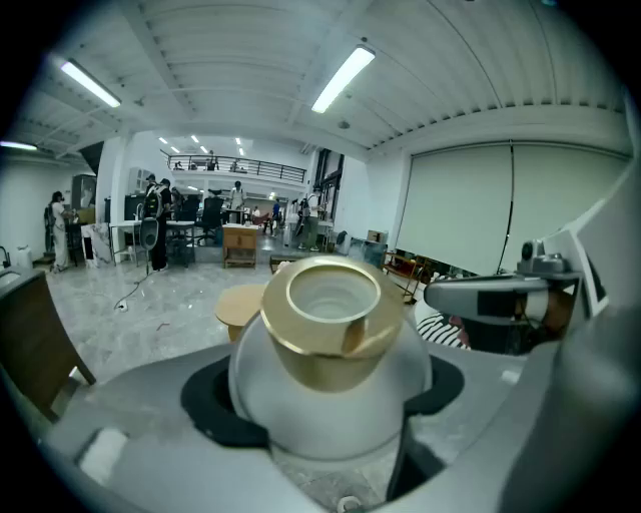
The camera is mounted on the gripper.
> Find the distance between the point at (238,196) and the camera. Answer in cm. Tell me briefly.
Looking through the camera, the point at (238,196) is about 366.4 cm away.
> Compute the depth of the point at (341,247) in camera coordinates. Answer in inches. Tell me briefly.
The point at (341,247) has a depth from the camera of 141.5 in.
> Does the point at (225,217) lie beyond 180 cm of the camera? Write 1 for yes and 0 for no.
1
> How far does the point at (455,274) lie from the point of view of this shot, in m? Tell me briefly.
The camera is separated from the point at (455,274) by 1.719 m.
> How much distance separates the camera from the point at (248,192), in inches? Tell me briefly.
The point at (248,192) lies at roughly 191.4 in from the camera.
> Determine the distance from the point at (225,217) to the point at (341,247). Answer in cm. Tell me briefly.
The point at (341,247) lies at a distance from the point at (225,217) of about 286.5 cm.
